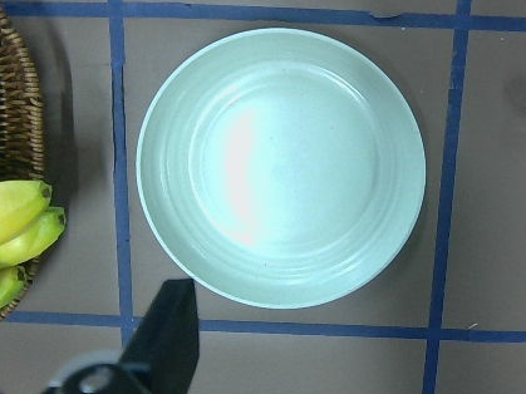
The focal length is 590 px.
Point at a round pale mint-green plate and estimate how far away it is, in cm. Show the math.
Pixel: (283, 162)
Edges: (137, 168), (424, 168)
Span in pixels = 424 − 137 = 287 px
True span ≈ 19.7 cm
Distance = focal length × true span ÷ span in pixels = 590 × 19.7 ÷ 287 = 40.5 cm
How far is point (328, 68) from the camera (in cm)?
39.9
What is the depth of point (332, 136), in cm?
41.4
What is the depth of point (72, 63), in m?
0.41
